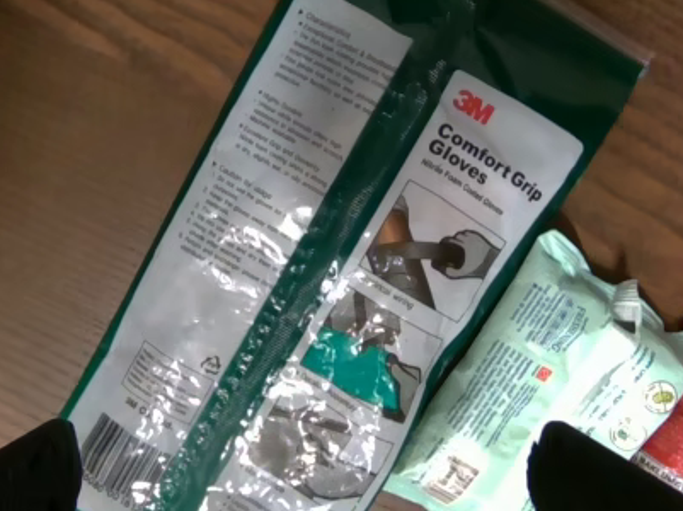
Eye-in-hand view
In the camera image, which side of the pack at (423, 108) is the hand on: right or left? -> left
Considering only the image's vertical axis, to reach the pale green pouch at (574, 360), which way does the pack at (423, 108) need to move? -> down
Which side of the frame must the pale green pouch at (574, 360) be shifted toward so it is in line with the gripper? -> left
